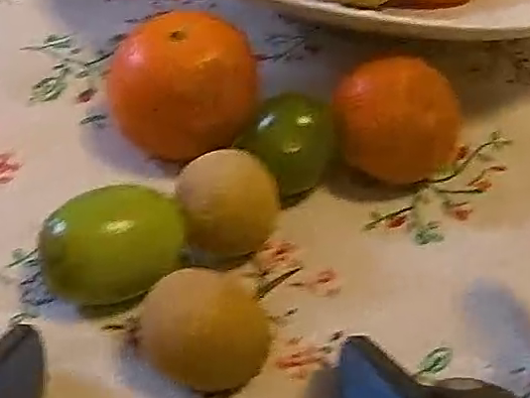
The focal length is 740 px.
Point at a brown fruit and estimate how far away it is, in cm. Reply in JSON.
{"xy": [204, 331], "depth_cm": 14.9}
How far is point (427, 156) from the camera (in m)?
0.19
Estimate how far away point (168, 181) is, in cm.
20.6
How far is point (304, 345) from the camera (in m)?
0.17
